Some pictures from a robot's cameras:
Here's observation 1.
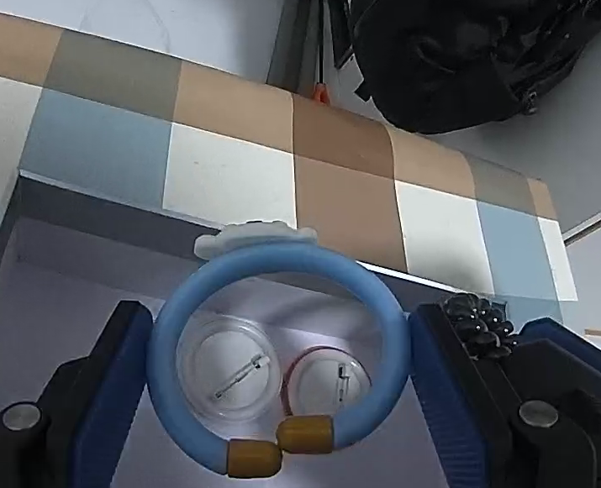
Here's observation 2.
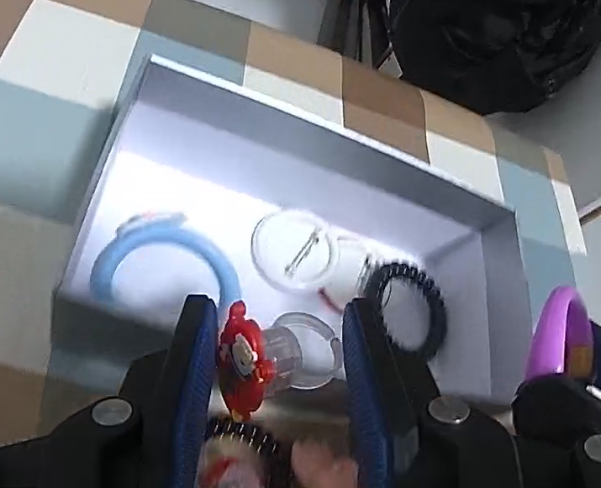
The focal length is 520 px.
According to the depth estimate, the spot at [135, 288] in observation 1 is 17.8cm from the camera.
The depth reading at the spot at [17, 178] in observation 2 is 18.5cm.
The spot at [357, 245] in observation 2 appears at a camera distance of 24.8cm.
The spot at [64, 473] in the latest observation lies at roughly 6.4cm from the camera.
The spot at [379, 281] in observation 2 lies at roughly 23.5cm from the camera.
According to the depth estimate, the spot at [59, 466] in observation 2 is 6.5cm from the camera.
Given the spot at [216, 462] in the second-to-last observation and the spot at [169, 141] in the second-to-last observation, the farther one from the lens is the spot at [169, 141] in the second-to-last observation.
